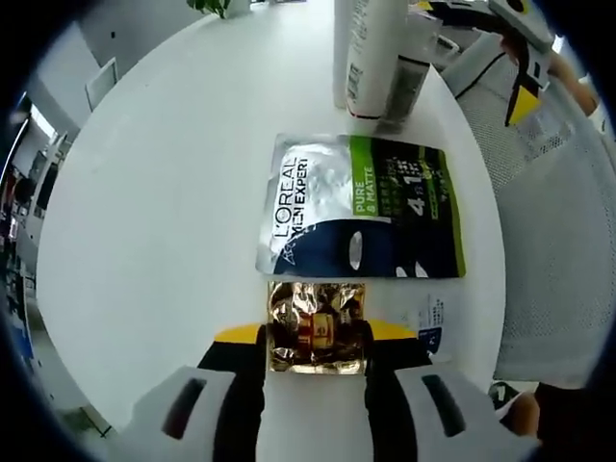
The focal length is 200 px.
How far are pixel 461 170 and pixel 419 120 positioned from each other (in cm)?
7.0

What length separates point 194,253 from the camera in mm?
139

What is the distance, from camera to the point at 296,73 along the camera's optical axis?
20.5 centimetres

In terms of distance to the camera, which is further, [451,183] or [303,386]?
[451,183]

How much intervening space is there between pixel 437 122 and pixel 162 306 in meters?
0.327

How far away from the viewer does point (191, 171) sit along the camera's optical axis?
16.3 centimetres

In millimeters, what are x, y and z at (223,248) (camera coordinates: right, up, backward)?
(-65, -13, -139)

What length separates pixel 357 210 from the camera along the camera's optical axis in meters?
0.140

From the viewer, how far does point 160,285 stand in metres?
0.132

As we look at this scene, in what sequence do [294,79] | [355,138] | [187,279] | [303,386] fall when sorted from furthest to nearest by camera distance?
[294,79], [355,138], [187,279], [303,386]

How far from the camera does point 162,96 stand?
225 mm

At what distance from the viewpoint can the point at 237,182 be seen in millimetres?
156

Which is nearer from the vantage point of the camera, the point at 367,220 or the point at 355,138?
the point at 367,220

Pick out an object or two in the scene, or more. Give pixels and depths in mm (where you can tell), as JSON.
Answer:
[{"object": "white tube", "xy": [366, 53]}, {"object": "crinkled gold foil sachet", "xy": [317, 325], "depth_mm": 113}]

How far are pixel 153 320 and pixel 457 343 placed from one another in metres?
0.250

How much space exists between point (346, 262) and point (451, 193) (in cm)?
11.3

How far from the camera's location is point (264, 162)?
0.160 meters

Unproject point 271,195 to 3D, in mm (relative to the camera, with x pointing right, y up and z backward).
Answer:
(-30, 26, -149)
